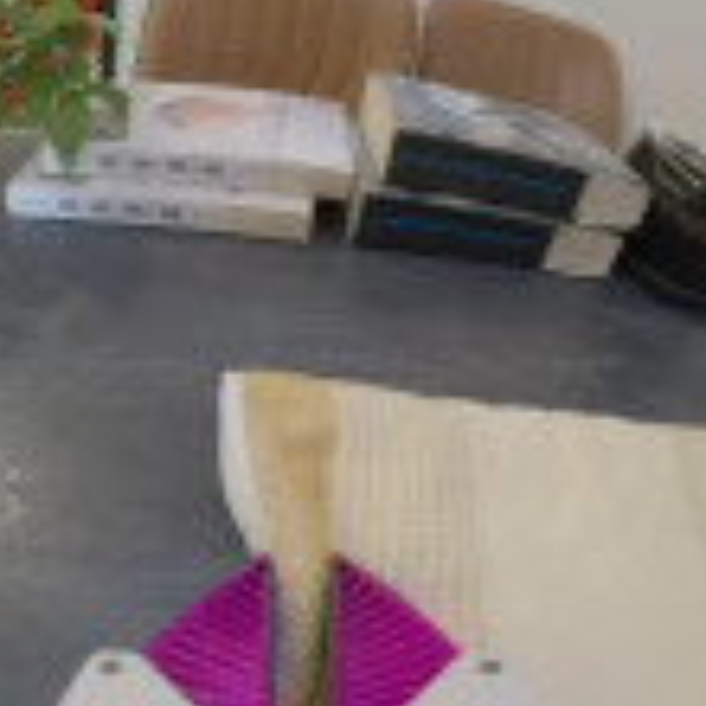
* **true distance the spot at (9, 702) to the spot at (336, 420):** 0.170m.
* **straight-line distance the spot at (9, 144) to the spot at (651, 606):** 0.567m.
* **true distance the spot at (478, 625) to the spot at (632, 651):** 0.069m.
* **farther target (the spot at (651, 606), the spot at (9, 144)):** The spot at (9, 144).
* **the spot at (632, 651) depth from viewpoint:** 0.175m.
